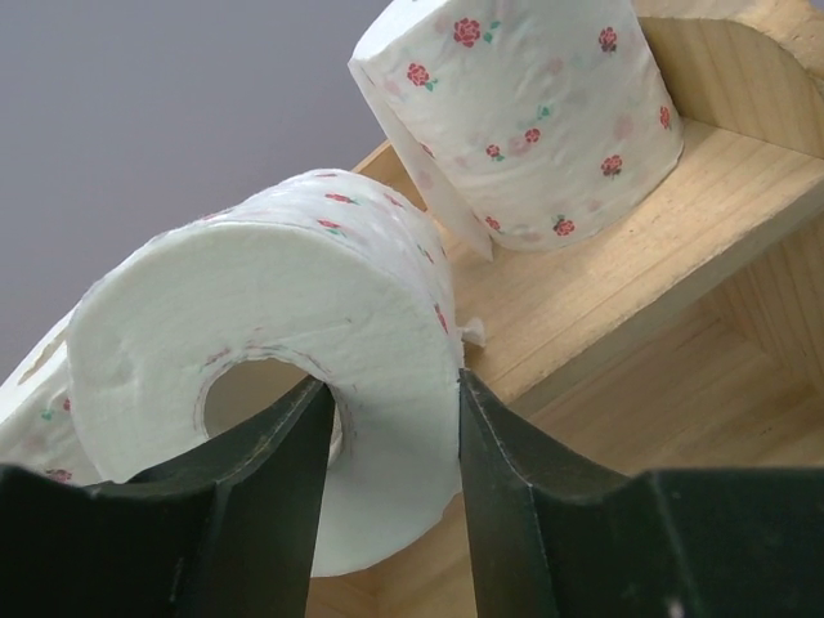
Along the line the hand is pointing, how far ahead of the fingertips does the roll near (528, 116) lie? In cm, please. approx. 10.0 cm
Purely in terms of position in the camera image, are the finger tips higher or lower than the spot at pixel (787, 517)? higher
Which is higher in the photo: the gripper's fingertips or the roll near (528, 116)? the roll near (528, 116)
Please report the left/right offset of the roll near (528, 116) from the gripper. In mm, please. right 50 mm
